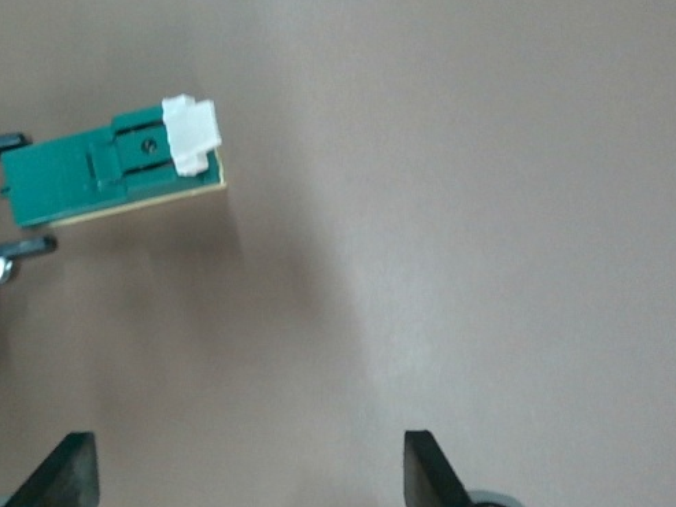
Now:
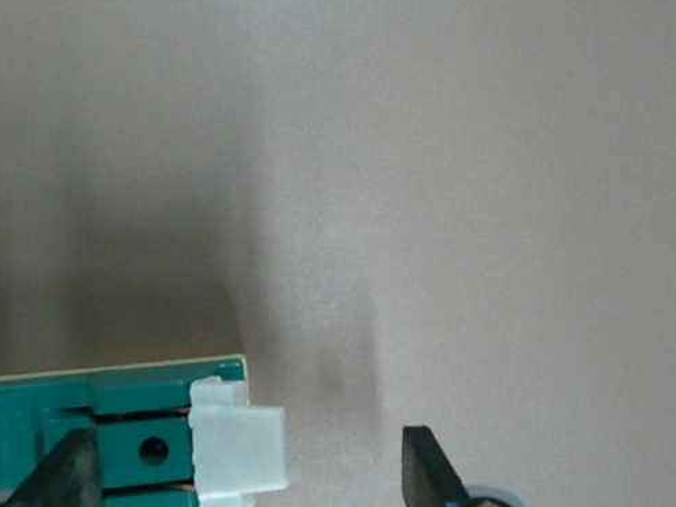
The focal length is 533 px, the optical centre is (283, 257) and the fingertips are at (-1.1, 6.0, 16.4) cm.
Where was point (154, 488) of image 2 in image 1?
[151, 167]
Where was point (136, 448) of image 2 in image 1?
[139, 146]
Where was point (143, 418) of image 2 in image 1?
[141, 129]
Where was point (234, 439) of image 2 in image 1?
[188, 123]
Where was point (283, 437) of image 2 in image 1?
[213, 115]
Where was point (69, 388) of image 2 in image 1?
[102, 132]
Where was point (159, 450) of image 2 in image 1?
[152, 145]
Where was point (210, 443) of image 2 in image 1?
[176, 128]
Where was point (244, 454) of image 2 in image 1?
[194, 130]
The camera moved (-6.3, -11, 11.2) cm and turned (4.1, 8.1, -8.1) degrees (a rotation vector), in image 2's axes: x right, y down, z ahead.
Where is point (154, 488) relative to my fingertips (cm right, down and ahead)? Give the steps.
In image 1: (151, 167)
Lens distortion: small
With the camera's turn undone = (151, 167) rotated by (-4.1, -8.1, 8.1) degrees = (82, 179)
Disparity in y = 179 - 488 = -309 px
Pixels from centre = 179 - 257 = -78 px
Depth = (focal length * move down - pixels from centre * move ahead) / disparity = (533 * (-11) - (-78) * 11.2) / (-309) = (-5863 - (-873.6)) / (-309) = -4989.4 / (-309) = 16.1 cm
Right of the camera = (x - centre x) * depth / focal length = (154 - 283) * 16.1 / 533 = -3.9 cm
Down from the camera = (y - centre y) * depth / focal length = (488 - 257) * 16.1 / 533 = 7.0 cm
Offset = (right, down, depth) - fingertips = (-3.9, 7.0, 16.1) - (-1.1, 6.0, 16.4) = (-2.8, 1.0, -0.3) cm
If I closed now, would that point be between the fingertips? maybe
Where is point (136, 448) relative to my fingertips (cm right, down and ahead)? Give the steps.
In image 1: (139, 146)
Lens distortion: small
With the camera's turn undone = (139, 146) rotated by (-4.1, -8.1, 8.1) degrees = (73, 156)
Disparity in y = 156 - 448 = -292 px
Pixels from centre = 156 - 257 = -101 px
Depth = (focal length * move down - pixels from centre * move ahead) / disparity = (533 * (-11) - (-101) * 11.2) / (-292) = (-5863 - (-1131.2)) / (-292) = -4731.8 / (-292) = 16.2 cm
Right of the camera = (x - centre x) * depth / focal length = (136 - 283) * 16.2 / 533 = -4.5 cm
Down from the camera = (y - centre y) * depth / focal length = (448 - 257) * 16.2 / 533 = 5.8 cm
Offset = (right, down, depth) - fingertips = (-4.5, 5.8, 16.2) - (-1.1, 6.0, 16.4) = (-3.4, -0.2, -0.2) cm
If I closed now, would that point be between the fingertips? maybe
